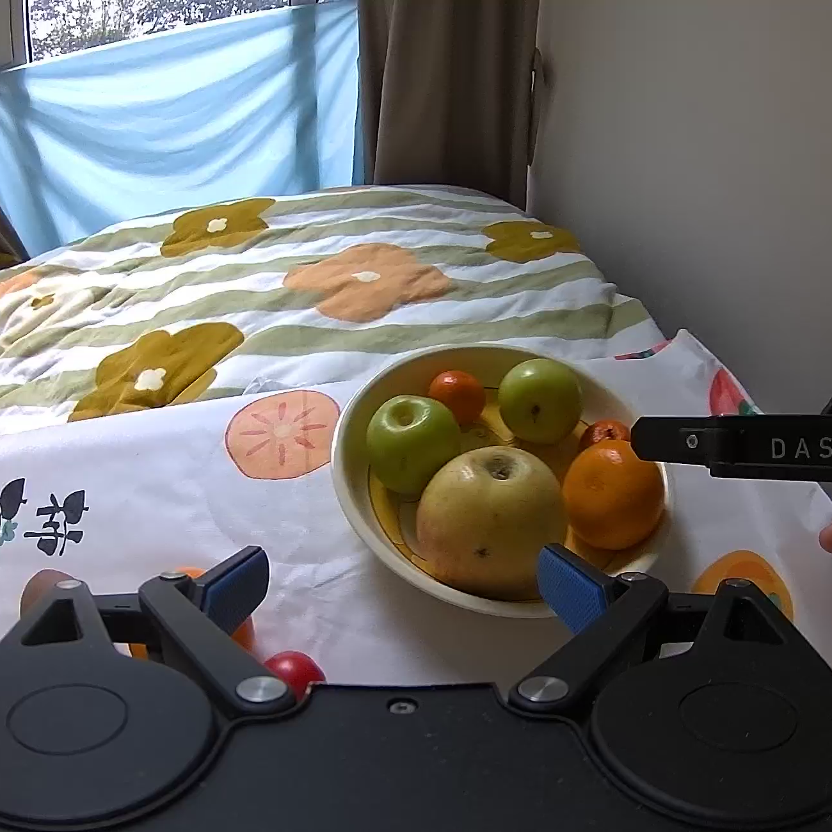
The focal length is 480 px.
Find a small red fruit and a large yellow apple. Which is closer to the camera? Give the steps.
Small red fruit: pixel (455, 388), depth ~ 29.7 cm
Large yellow apple: pixel (491, 507), depth ~ 19.9 cm
Depths: 19.9 < 29.7
Closer: large yellow apple
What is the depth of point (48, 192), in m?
1.05
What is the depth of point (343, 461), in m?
0.25
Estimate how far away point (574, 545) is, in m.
0.24
